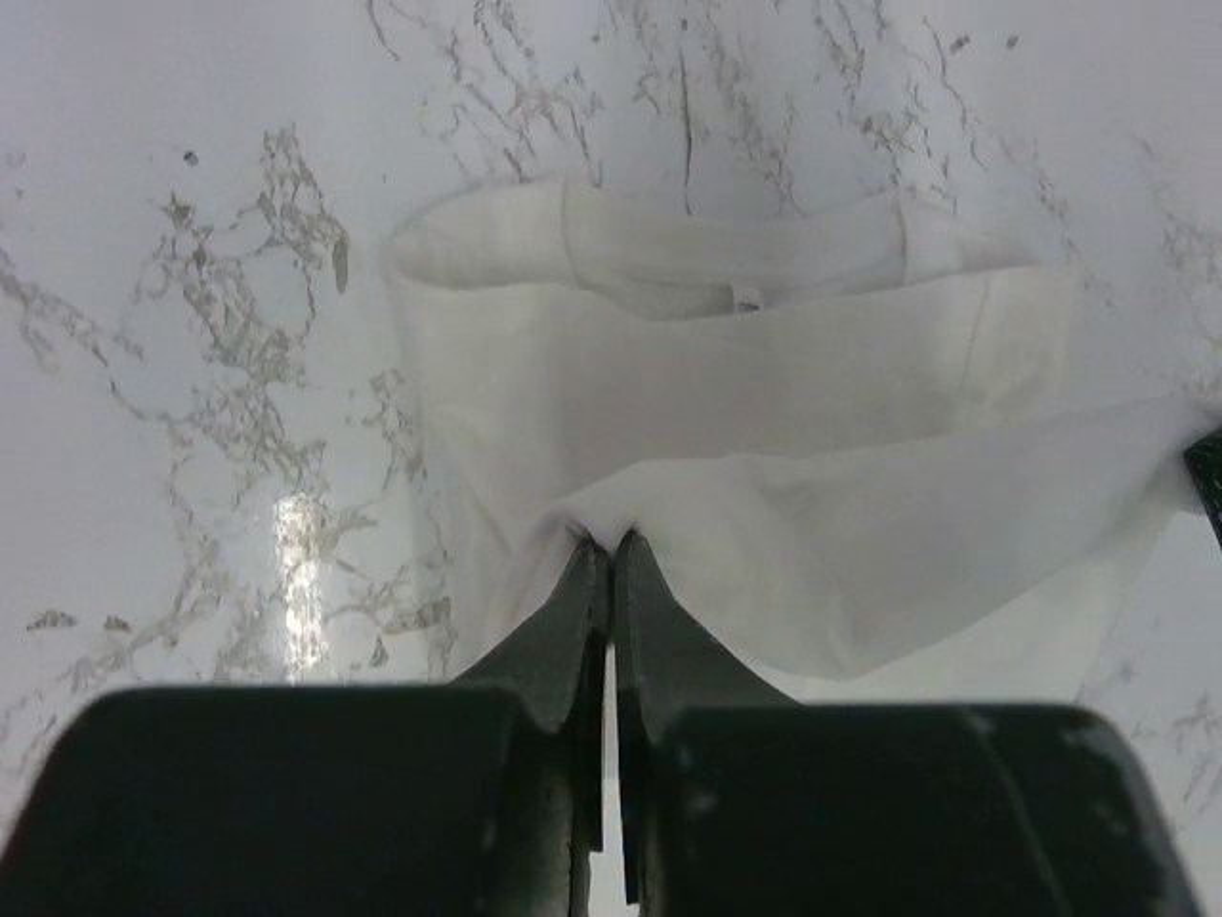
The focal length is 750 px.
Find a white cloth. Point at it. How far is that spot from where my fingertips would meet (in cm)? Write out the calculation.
Where the fingertips would meet: pixel (613, 555), depth ≈ 14.9 cm
White cloth: pixel (808, 402), depth ≈ 31.3 cm
Forward = object depth − fingertip depth = 31.3 − 14.9 = 16.4 cm
Right of the fingertips ≈ 8.0 cm
Down from the fingertips ≈ -4.3 cm
Distance = √(forward² + right² + down²) = √(16.4² + 8.0² + (-4.3)²) = 18.7 cm
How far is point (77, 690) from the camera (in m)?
0.265
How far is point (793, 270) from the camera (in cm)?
31.0
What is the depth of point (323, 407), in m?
0.277
